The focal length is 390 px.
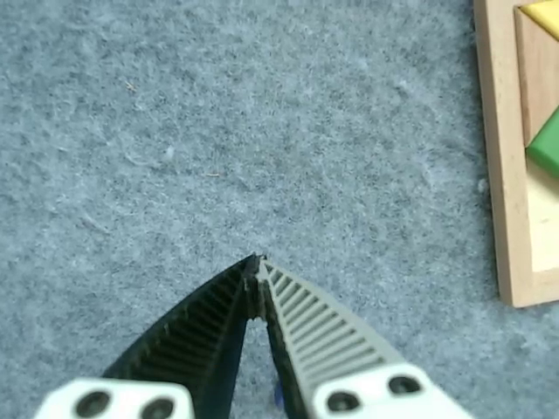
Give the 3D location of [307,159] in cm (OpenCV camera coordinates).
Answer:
(1.1, -2.0, 14.8)

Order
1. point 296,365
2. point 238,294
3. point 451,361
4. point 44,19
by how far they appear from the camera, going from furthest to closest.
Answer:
point 451,361
point 44,19
point 238,294
point 296,365

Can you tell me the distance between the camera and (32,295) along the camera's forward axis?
15.0cm

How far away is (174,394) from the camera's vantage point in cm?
7.3

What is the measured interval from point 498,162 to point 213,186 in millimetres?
105

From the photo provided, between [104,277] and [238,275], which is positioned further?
[104,277]

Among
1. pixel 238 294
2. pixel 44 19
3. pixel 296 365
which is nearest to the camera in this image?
pixel 296 365

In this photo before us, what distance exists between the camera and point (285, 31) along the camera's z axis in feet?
0.46

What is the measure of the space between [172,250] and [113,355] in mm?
48

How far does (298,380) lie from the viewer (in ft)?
0.26

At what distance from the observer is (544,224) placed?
0.506ft

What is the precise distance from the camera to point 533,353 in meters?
0.17

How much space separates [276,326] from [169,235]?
0.07 m

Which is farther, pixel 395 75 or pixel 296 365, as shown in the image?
pixel 395 75

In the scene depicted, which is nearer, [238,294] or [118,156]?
[238,294]

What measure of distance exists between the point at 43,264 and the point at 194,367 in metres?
0.10

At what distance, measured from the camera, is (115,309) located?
0.502 ft

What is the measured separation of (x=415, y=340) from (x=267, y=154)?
0.10 metres

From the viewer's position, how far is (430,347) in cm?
16.3

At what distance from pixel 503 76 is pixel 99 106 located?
0.468ft

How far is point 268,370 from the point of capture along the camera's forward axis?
16.1 cm

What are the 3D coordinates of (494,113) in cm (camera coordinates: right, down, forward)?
(7.7, -3.5, 14.1)

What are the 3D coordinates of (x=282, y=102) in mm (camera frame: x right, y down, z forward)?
(1, -40, 144)
